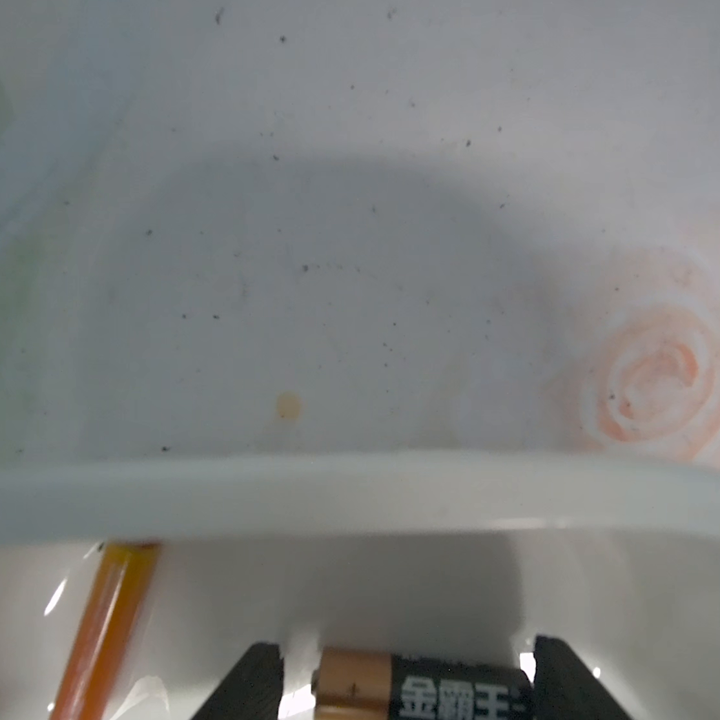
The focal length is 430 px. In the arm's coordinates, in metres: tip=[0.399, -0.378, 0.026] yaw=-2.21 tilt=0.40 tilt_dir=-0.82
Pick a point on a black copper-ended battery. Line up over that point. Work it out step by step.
Black copper-ended battery: pixel (374, 689)
Spot straight below the gripper: (405, 628)
Error right in the picture ≈ -0.007 m
Error up in the picture ≈ -0.009 m
Picture right, in the arm's axes = (cos(yaw), sin(yaw)) = (cos(-2.21), sin(-2.21)) = (-0.597, -0.803)
Picture up, in the arm's axes = (-sin(yaw), cos(yaw)) = (0.803, -0.597)
Move = error right · picture right + error up · picture up = -0.007 · (-0.597, -0.803) + (-0.009) · (0.803, -0.597) = (-0.003, 0.011) m
Goal = tip + move = (0.399, -0.378) + (-0.003, 0.011) = (0.396, -0.367) m
Distance to move = √((-0.003)² + 0.011²) = 0.011 m
Lined up before moving (within 0.02 m)? 0.011 < 0.02, so yes
